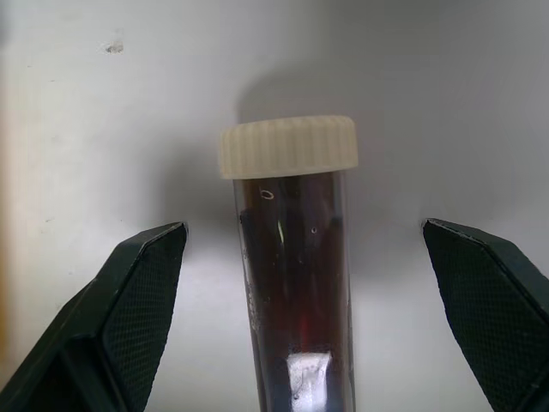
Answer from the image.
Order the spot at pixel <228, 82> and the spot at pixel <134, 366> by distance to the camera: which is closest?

spot at pixel <134, 366>

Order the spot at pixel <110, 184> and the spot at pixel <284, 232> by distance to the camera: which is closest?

spot at pixel <284, 232>

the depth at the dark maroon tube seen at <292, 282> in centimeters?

8.2

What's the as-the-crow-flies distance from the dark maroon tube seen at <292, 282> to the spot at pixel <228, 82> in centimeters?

5.8

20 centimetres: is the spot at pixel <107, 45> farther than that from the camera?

No

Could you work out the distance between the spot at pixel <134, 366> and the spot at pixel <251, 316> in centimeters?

3.4

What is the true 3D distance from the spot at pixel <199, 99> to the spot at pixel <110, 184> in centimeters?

3.7

